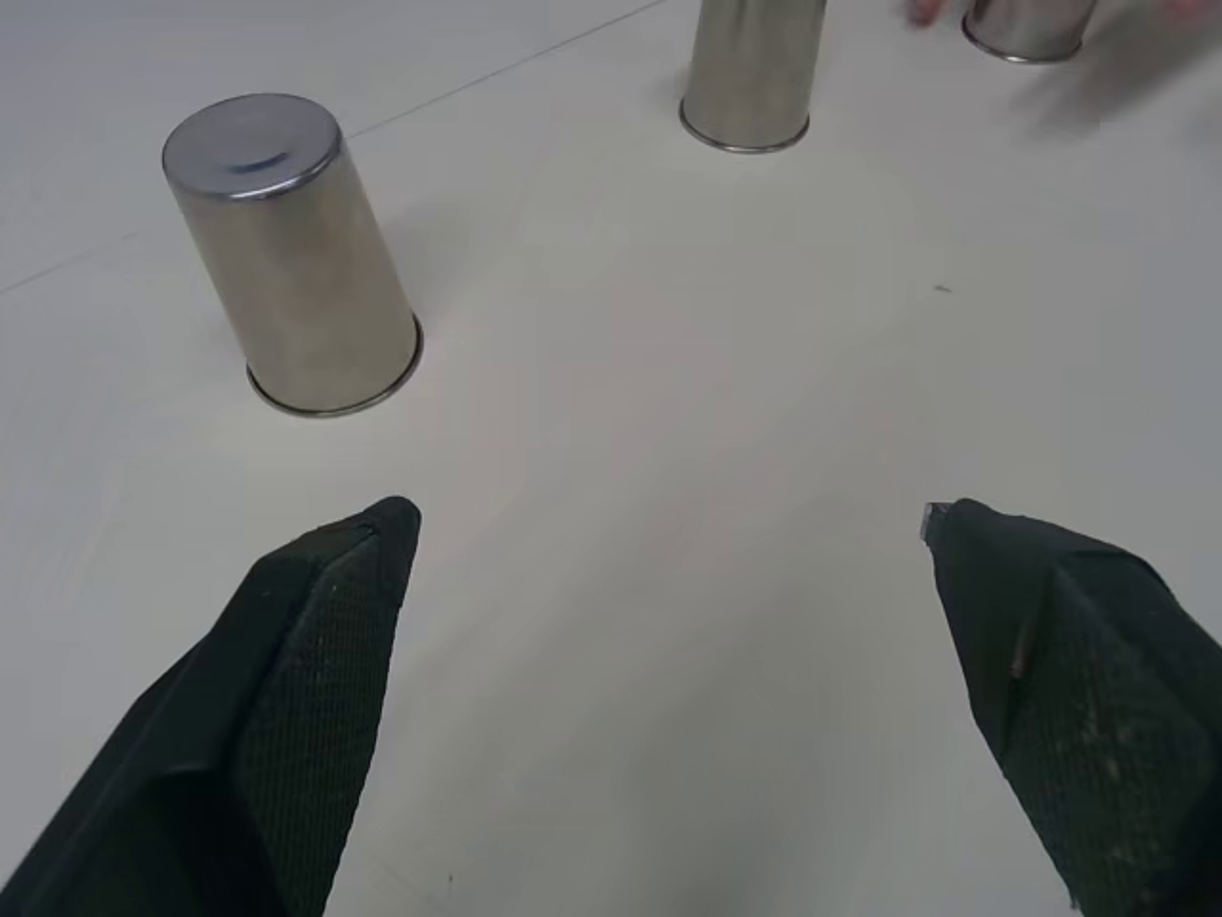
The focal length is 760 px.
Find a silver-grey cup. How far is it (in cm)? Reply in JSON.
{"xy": [260, 172], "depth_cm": 19.9}
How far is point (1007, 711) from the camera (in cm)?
8.0
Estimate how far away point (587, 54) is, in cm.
37.3
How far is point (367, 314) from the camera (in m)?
0.239
